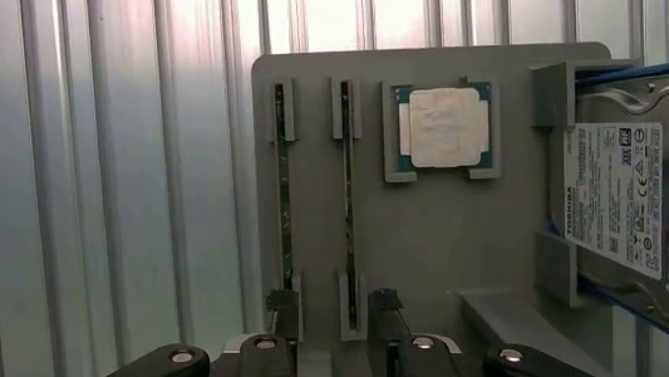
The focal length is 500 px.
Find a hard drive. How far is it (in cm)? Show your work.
Pixel: (630, 170)
Endpoints: (630, 71), (630, 309)
Size in the image = 309 - 71 = 238 px
Real size ≈ 10.5 cm
Depth = focal length · real size / size in the image = 500 · 10.5 / 238 = 22.1 cm
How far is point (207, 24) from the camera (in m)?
0.291
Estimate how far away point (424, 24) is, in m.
0.290
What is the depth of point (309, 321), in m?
0.287
